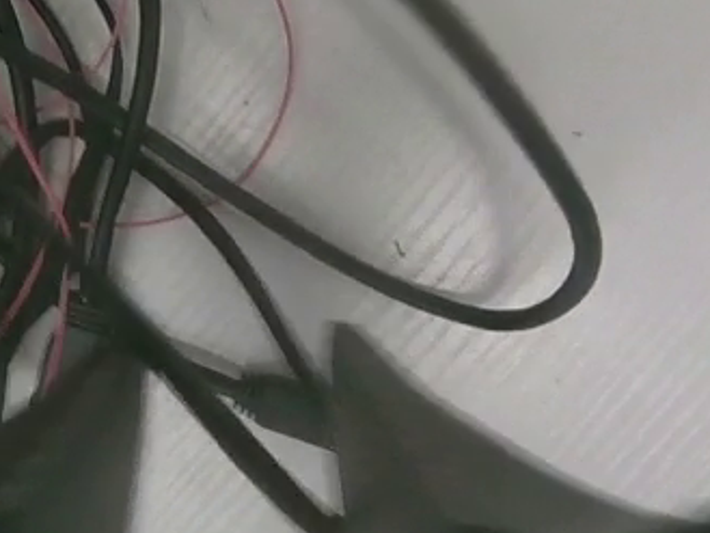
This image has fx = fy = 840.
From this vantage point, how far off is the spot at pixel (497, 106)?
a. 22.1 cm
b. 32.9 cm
a.

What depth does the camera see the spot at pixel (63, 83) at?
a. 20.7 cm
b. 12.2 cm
a.

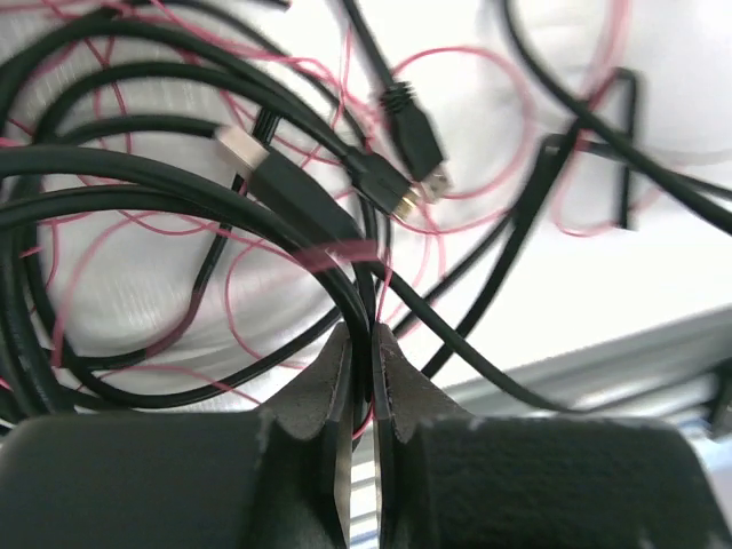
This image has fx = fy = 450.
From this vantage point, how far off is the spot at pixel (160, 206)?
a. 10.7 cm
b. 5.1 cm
a.

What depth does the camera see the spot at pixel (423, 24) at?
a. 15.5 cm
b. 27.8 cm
a.

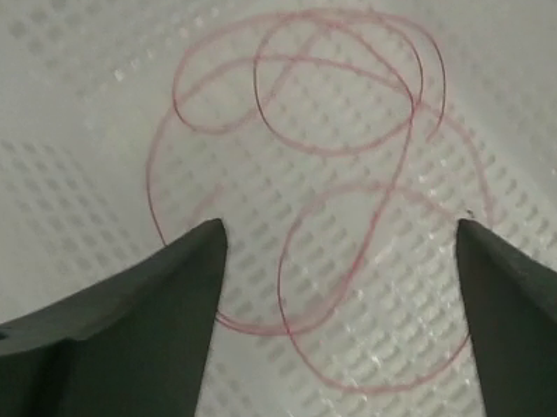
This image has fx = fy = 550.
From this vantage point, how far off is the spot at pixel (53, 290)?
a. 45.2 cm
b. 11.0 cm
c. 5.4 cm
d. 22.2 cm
d.

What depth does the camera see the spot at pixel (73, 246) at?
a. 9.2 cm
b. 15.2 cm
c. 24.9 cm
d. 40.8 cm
c.

